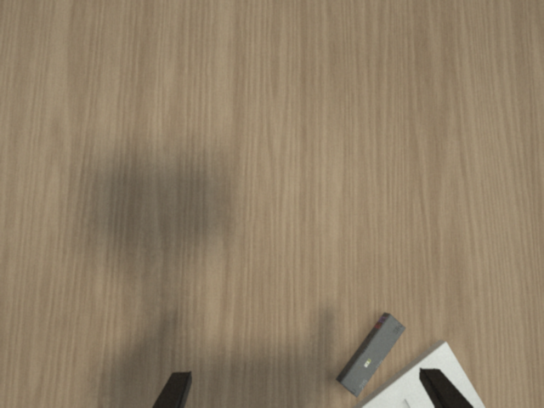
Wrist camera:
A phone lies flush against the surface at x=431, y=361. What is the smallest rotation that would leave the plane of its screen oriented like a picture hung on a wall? 90°
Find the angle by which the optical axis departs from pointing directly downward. 15°
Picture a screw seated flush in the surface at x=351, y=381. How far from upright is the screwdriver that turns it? 0°
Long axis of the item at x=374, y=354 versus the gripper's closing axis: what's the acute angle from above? 48°
